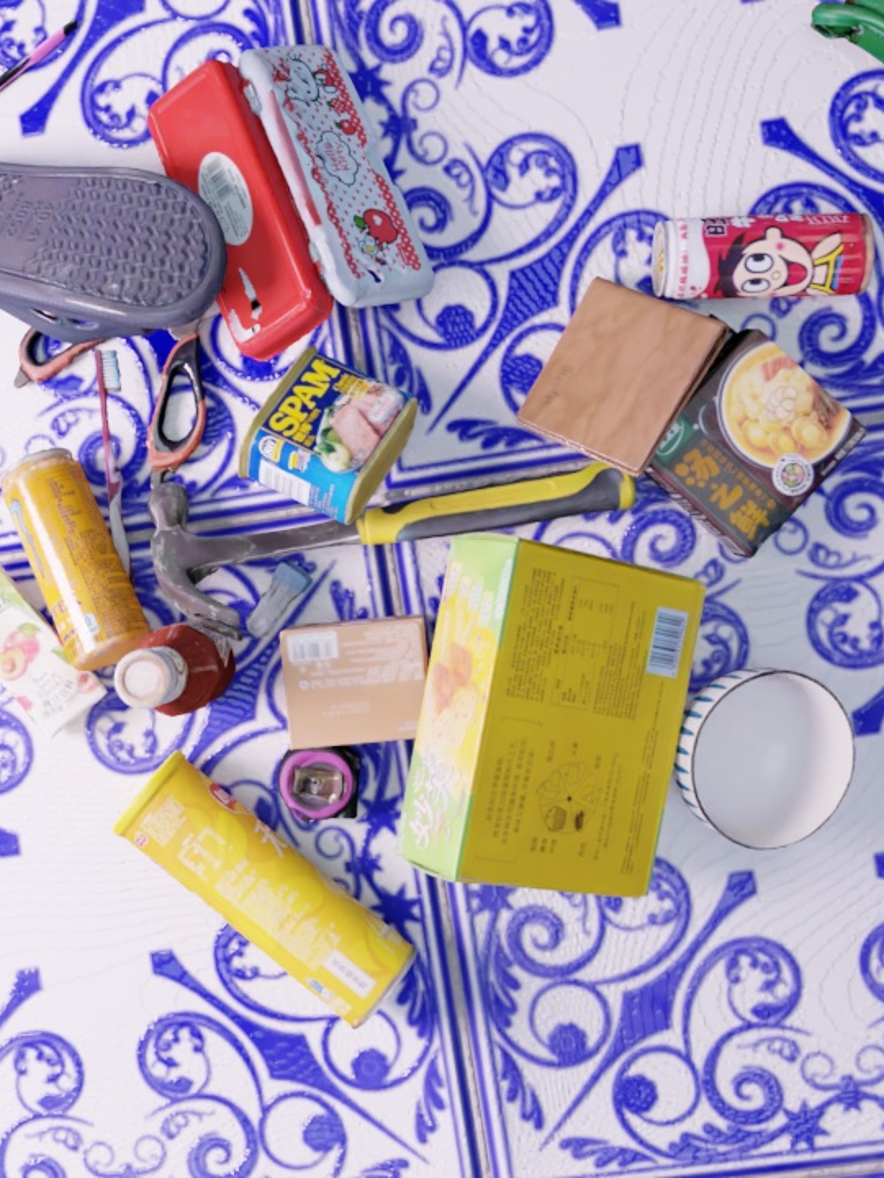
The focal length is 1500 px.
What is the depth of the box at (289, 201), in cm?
99.5
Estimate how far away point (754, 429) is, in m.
0.97
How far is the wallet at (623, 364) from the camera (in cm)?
98.9
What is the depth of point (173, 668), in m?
0.92
